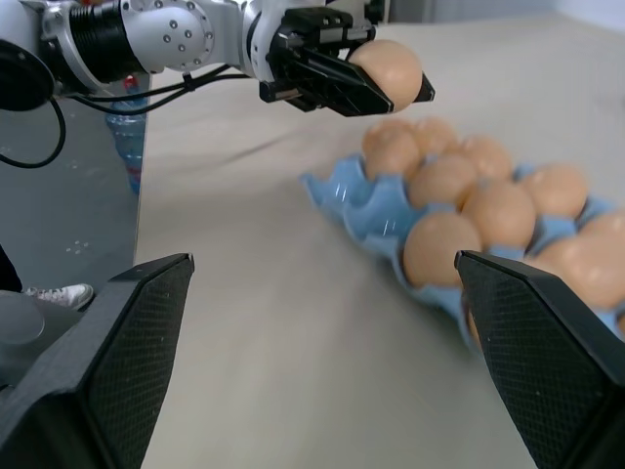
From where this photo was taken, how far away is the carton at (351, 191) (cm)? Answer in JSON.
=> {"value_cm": 28.4}
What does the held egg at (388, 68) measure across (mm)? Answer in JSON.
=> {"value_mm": 44}
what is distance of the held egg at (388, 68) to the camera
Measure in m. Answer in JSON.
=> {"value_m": 0.223}
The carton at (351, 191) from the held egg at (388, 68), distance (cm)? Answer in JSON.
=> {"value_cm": 9.0}
